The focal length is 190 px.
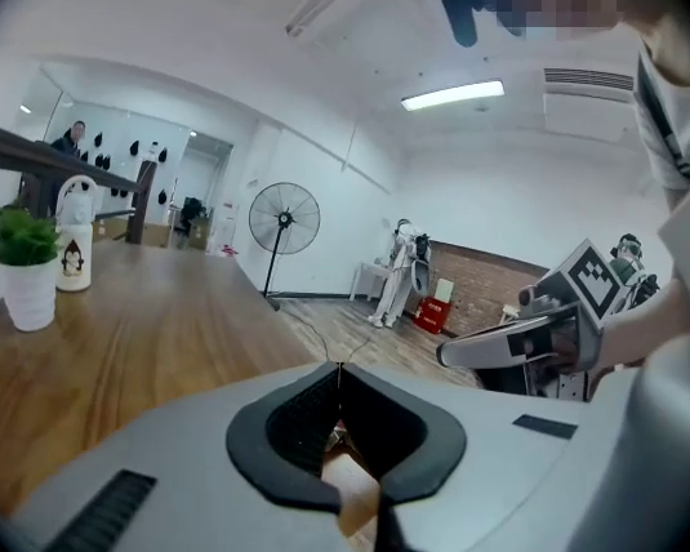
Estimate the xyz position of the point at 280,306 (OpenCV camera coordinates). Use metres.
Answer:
(-0.820, 0.393, 2.391)

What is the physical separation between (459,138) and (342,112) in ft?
6.871

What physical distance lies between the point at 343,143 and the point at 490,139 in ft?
8.044

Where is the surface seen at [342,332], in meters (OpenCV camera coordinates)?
(-0.029, 0.650, 2.202)

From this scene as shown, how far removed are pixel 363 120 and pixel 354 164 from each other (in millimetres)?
802

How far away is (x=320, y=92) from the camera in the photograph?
2.001 meters

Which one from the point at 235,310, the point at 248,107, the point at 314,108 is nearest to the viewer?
the point at 235,310

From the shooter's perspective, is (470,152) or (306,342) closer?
(306,342)

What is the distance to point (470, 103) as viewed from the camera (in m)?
1.861

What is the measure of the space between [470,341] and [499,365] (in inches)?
1.35

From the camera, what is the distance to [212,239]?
2935 millimetres

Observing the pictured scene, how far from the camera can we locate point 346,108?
233.0 centimetres

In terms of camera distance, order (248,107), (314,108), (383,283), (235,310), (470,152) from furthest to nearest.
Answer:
(383,283) > (470,152) > (314,108) > (248,107) > (235,310)

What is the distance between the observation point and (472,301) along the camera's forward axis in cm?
271.3

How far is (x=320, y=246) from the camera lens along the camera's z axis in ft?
9.268

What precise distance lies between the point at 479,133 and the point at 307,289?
12.581ft

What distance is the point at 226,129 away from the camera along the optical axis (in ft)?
9.130

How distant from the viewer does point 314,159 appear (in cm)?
232.3

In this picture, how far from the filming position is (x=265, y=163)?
2.168 metres

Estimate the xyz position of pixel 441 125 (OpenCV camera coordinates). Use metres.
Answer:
(1.630, -2.473, 2.516)

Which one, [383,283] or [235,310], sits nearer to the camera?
[235,310]

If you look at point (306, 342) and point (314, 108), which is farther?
point (314, 108)

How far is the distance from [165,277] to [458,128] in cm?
393.6
